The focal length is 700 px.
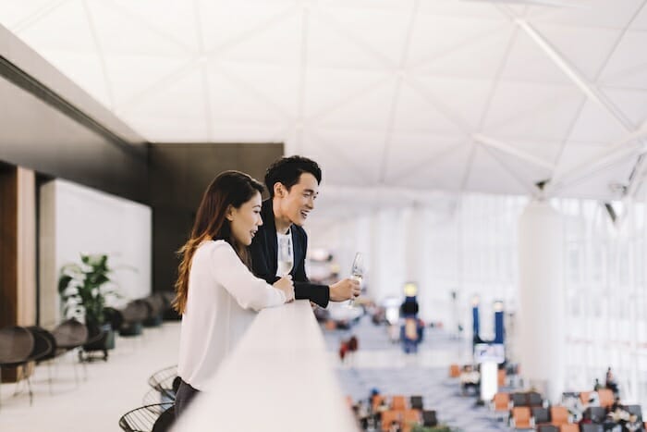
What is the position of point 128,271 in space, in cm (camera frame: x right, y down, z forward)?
(-602, 171, 2158)

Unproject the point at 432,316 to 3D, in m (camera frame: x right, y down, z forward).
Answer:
(8.29, 7.69, 53.50)

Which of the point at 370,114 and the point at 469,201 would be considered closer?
the point at 370,114

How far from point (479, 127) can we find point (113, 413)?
1903cm

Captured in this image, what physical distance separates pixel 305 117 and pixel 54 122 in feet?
39.8

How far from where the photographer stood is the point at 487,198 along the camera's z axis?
138 ft

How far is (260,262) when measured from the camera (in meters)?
4.41

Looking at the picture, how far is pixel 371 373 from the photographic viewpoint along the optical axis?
1394 inches

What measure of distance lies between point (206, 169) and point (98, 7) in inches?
217

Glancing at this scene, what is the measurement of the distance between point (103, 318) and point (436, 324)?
40680 millimetres

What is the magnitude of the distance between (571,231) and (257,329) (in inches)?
1200

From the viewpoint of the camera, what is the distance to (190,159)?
66.3 ft

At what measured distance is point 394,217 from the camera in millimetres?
67688

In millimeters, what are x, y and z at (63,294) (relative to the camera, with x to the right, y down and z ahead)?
(-5721, 1727, 15406)

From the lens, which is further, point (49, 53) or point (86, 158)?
point (49, 53)

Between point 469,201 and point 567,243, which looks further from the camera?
point 469,201

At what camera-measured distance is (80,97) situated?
15.1m

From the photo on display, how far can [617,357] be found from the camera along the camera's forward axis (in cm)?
2812

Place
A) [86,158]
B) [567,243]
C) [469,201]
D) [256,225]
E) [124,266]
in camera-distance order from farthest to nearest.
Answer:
[469,201] → [567,243] → [124,266] → [86,158] → [256,225]

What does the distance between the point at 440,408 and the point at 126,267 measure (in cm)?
1491

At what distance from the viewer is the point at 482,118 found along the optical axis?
80.9 ft

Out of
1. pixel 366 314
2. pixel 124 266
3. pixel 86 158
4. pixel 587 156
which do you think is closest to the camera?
pixel 86 158

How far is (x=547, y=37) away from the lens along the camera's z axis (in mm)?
20562
